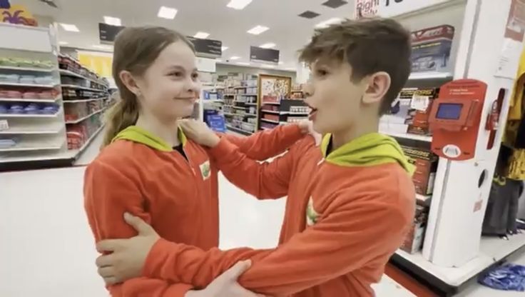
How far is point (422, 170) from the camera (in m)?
2.080
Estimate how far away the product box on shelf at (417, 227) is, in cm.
214.8
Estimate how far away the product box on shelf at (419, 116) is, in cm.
210.2
